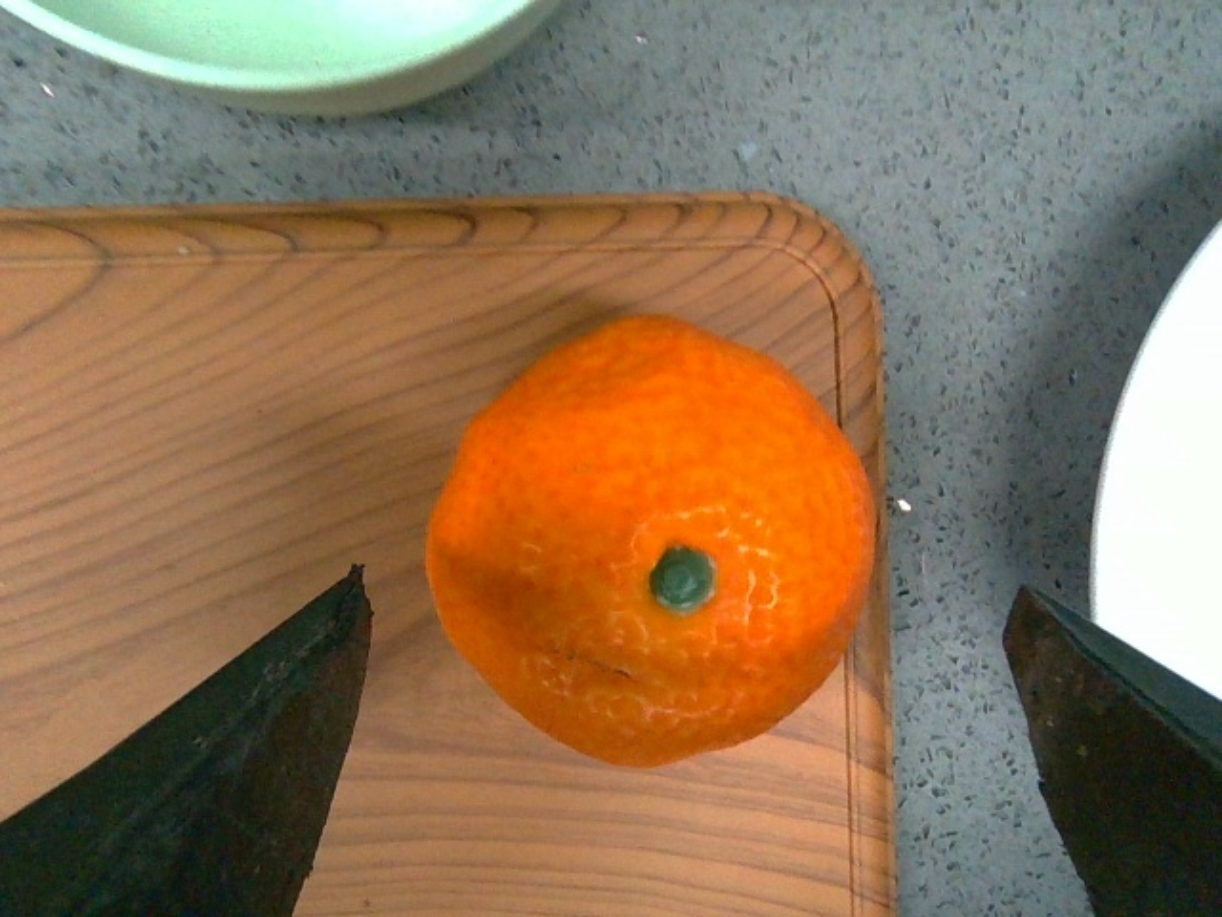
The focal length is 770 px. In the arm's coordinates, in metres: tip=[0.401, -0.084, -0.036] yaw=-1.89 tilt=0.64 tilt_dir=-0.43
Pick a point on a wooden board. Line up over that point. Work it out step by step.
Wooden board: at (243, 386)
Where the gripper would land: (686, 607)
Offset right in the image ≈ -0.083 m
Offset up in the image ≈ 0.041 m
Image right, in the arm's axes = (cos(yaw), sin(yaw)) = (cos(-1.89), sin(-1.89)) = (-0.314, -0.949)
Image up, in the arm's axes = (-sin(yaw), cos(yaw)) = (0.949, -0.314)
Move = offset right · image right + offset up · image up = -0.083 · (-0.314, -0.949) + 0.041 · (0.949, -0.314) = (0.065, 0.066) m
Goal = tip + move = (0.401, -0.084) + (0.065, 0.066) = (0.466, -0.018) m
Length of the move = √(0.065² + 0.066²) = 0.093 m
Already lined up (within 0.02 m)? 0.093 ≥ 0.02, so no
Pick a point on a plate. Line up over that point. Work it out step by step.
Plate: at (1156, 597)
Where the gripper would land: (686, 607)
Offset right in the image ≈ 0.115 m
Offset up in the image ≈ -0.001 m
Image right, in the arm's axes = (cos(yaw), sin(yaw)) = (cos(-1.89), sin(-1.89)) = (-0.314, -0.949)
Image up, in the arm's axes = (-sin(yaw), cos(yaw)) = (0.949, -0.314)
Move = offset right · image right + offset up · image up = 0.115 · (-0.314, -0.949) + (-0.001) · (0.949, -0.314) = (-0.037, -0.109) m
Goal = tip + move = (0.401, -0.084) + (-0.037, -0.109) = (0.364, -0.193) m
Length of the move = √((-0.037)² + (-0.109)²) = 0.115 m
Already lined up (within 0.02 m)? 0.115 ≥ 0.02, so no
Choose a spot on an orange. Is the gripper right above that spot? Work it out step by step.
Orange: at (652, 543)
Where the gripper would land: (686, 607)
Offset right in the image ≈ -0.005 m
Offset up in the image ≈ 0.008 m
Image right, in the arm's axes = (cos(yaw), sin(yaw)) = (cos(-1.89), sin(-1.89)) = (-0.314, -0.949)
Image up, in the arm's axes = (-sin(yaw), cos(yaw)) = (0.949, -0.314)
Move = offset right · image right + offset up · image up = -0.005 · (-0.314, -0.949) + 0.008 · (0.949, -0.314) = (0.009, 0.002) m
Goal = tip + move = (0.401, -0.084) + (0.009, 0.002) = (0.410, -0.082) m
Length of the move = √(0.009² + 0.002²) = 0.009 m
Lined up (within 0.02 m)? 0.009 < 0.02, so yes
